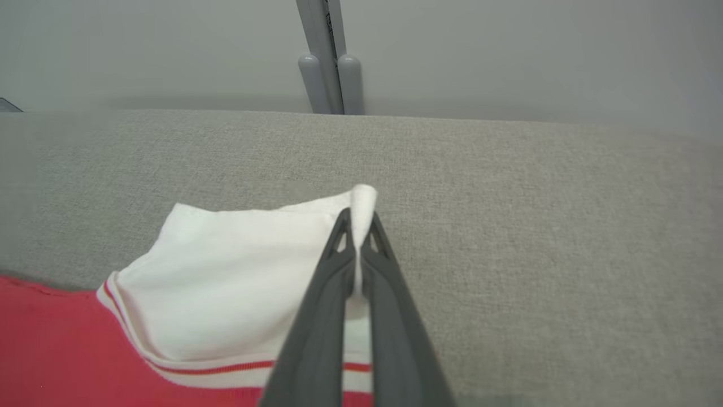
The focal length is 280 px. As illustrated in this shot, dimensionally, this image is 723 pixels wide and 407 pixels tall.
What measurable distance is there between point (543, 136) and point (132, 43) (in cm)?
66.9

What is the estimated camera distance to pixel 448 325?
0.15 metres

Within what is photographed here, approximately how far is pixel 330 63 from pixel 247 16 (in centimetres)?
14.5

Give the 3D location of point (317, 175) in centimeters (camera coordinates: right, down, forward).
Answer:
(-3.1, -1.8, 20.4)

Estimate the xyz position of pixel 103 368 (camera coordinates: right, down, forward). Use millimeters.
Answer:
(-129, 86, 131)

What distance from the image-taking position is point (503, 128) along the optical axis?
0.23 meters

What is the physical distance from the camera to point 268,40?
45.2 cm

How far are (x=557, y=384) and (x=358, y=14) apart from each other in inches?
18.04

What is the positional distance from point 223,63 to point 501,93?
1.650 ft

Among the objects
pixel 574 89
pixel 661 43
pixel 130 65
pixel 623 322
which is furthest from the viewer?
pixel 130 65

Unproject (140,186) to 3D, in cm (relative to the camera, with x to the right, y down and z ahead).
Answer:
(-17.0, -1.0, 21.1)

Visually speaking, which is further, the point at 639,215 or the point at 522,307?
the point at 639,215

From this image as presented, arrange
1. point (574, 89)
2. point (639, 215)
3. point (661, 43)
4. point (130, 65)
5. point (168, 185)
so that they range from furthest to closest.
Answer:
point (130, 65), point (574, 89), point (661, 43), point (168, 185), point (639, 215)

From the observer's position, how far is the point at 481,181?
0.19 m

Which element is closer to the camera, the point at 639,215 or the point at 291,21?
the point at 639,215

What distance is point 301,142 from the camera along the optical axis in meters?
0.23

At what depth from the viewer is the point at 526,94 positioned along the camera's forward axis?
18.36 inches

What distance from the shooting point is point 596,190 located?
18.4 centimetres

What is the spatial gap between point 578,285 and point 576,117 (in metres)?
0.47

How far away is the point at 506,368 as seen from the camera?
0.14 meters

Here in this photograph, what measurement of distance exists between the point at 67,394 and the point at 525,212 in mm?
276

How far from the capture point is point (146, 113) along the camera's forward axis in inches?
10.55

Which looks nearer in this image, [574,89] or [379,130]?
[379,130]
